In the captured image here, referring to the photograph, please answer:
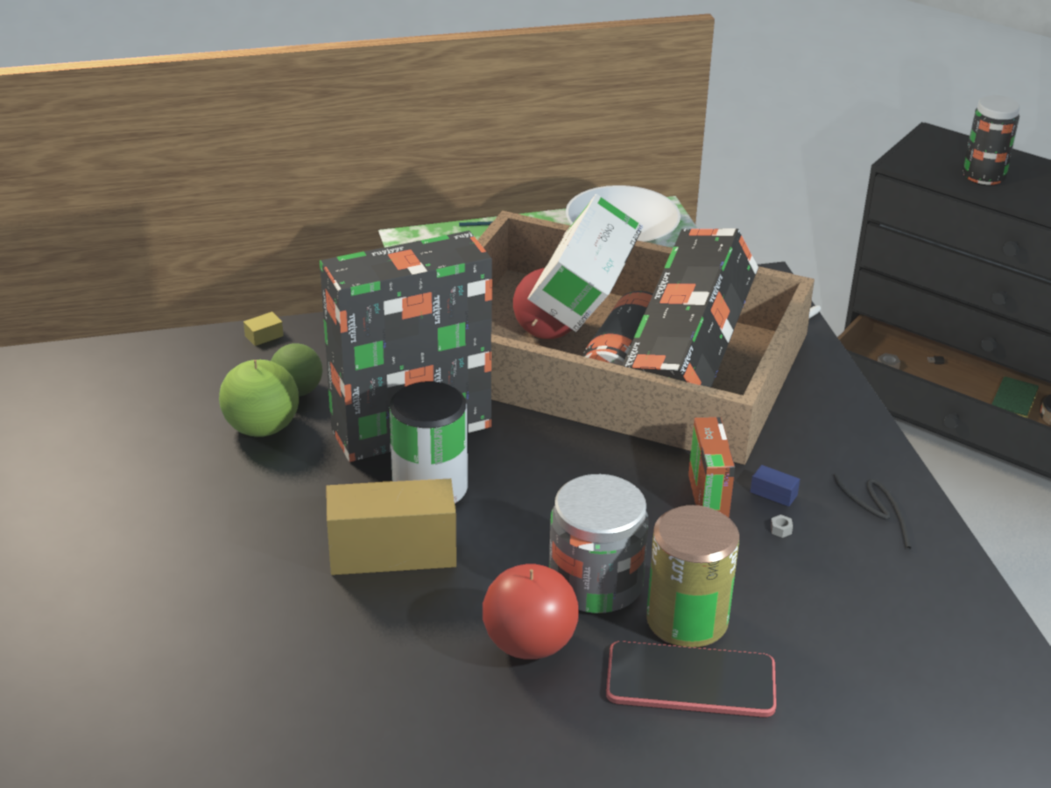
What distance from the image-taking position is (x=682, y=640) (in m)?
1.390

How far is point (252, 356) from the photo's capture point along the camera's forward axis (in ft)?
5.749

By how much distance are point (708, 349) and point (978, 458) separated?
64.58 inches

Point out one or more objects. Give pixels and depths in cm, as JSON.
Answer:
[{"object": "nut", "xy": [781, 526], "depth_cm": 151.9}, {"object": "phone", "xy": [691, 678], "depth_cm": 135.8}]

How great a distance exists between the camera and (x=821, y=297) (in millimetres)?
3564

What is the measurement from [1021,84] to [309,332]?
3.276 m

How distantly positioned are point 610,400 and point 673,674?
0.360 m

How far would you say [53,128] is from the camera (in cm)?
199.3

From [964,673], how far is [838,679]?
113 millimetres

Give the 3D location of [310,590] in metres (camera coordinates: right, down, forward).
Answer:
(-0.199, 0.182, 1.451)

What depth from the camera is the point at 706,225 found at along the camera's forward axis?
3.816 metres

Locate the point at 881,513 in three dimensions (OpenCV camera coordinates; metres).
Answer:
(0.350, 0.118, 1.546)

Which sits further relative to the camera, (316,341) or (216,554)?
(316,341)

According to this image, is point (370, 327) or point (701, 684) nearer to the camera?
point (701, 684)

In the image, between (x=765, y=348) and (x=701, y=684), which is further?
(x=765, y=348)

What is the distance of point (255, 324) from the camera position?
5.805 ft

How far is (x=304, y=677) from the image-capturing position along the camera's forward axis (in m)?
1.363

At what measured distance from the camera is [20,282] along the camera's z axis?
83.01 inches
